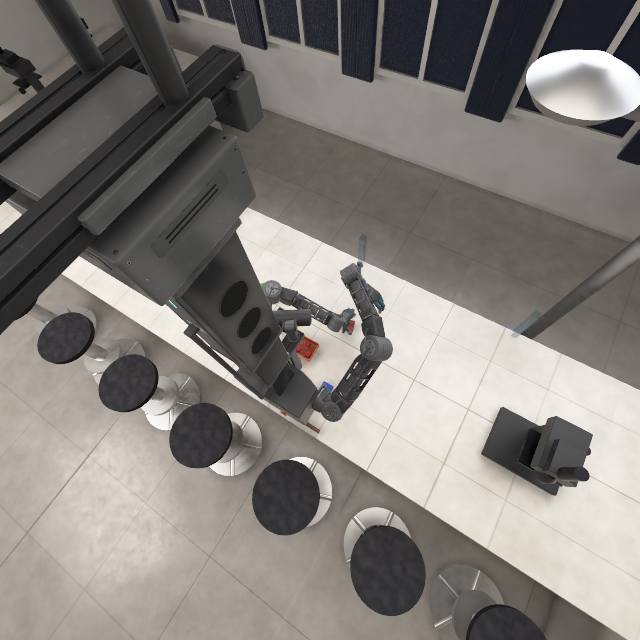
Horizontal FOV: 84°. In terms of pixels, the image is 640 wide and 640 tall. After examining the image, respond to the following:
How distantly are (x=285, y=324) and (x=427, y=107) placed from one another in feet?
9.10

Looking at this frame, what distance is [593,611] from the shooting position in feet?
4.72

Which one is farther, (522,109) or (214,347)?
(522,109)

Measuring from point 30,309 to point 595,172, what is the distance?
4.35m

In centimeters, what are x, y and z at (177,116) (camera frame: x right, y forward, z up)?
(-15.7, 38.7, 22.4)

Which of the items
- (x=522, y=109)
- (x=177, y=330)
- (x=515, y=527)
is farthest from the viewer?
(x=522, y=109)

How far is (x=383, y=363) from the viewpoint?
1925 mm

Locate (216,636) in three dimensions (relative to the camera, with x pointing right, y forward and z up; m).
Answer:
(-0.637, 2.160, -1.947)

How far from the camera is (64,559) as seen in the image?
7.839 feet

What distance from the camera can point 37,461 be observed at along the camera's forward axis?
2.67 meters

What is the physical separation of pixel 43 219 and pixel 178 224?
13.3 cm

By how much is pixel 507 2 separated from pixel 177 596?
13.713 feet

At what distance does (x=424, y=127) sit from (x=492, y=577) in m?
3.51

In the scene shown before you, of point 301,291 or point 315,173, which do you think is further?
point 315,173

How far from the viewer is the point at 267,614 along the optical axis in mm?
2185

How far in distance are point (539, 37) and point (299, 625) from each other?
389.6 cm

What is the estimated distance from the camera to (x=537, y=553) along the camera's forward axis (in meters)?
1.53

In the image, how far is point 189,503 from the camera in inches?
97.32

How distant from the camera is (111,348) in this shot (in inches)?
106.94

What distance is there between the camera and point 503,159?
10.024 feet

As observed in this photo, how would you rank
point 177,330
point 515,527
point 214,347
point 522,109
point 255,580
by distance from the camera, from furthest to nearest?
point 522,109 → point 255,580 → point 177,330 → point 515,527 → point 214,347

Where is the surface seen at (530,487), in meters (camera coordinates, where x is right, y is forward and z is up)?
(0.980, 1.634, -0.780)

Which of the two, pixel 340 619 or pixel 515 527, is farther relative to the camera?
pixel 340 619
